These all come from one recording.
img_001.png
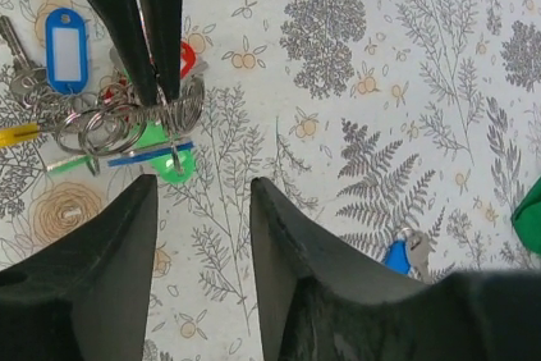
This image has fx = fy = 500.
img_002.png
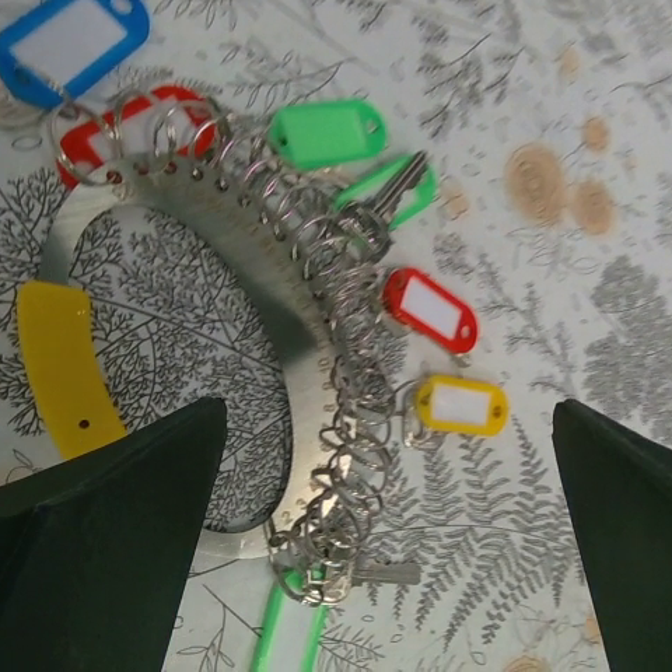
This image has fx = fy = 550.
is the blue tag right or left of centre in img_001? left
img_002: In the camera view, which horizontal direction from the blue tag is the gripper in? right
